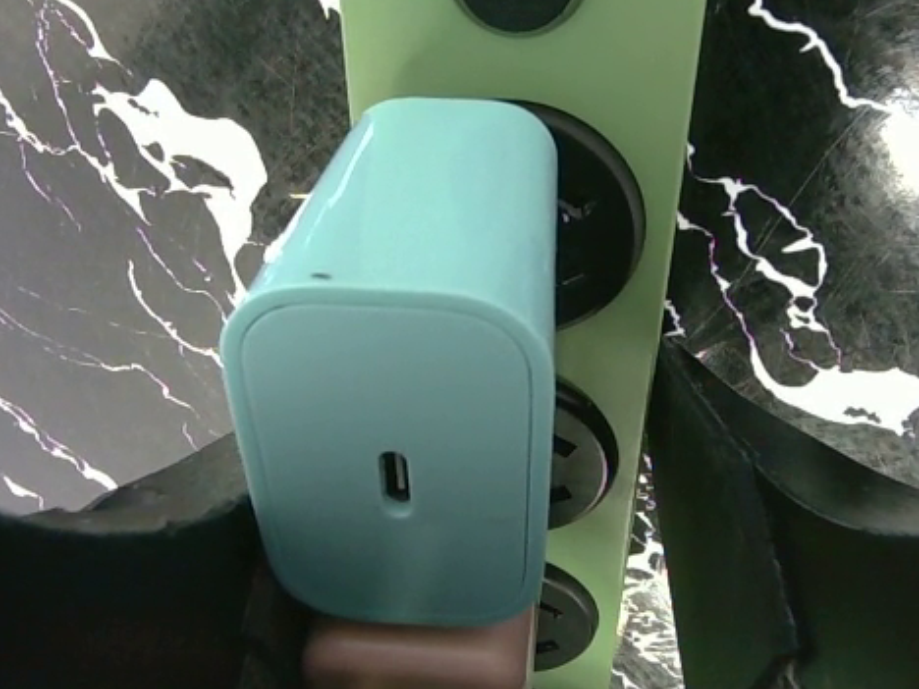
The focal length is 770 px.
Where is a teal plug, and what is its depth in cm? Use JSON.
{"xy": [411, 364], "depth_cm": 6.7}
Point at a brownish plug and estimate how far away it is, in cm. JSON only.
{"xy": [411, 668], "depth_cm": 8.4}
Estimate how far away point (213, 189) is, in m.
0.162
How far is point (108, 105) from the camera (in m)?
0.158
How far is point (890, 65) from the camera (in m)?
0.114
